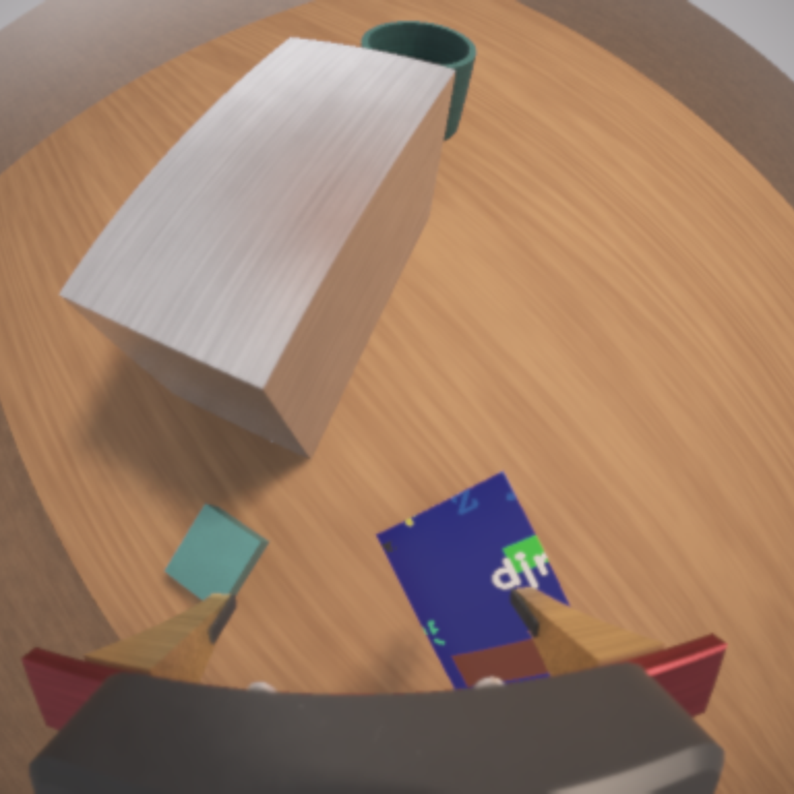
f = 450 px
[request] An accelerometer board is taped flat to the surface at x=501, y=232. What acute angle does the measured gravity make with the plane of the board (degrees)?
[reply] 90
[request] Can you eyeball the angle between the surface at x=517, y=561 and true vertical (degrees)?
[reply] 43
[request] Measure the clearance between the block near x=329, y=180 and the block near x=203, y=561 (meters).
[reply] 0.037
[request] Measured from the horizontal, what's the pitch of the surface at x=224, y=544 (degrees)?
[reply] 0
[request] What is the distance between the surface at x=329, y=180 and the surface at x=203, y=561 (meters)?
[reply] 0.145
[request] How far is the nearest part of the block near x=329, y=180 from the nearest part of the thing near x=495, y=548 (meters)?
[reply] 0.042
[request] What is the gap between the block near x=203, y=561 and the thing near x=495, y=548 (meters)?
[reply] 0.045
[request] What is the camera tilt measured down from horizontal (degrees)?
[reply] 72
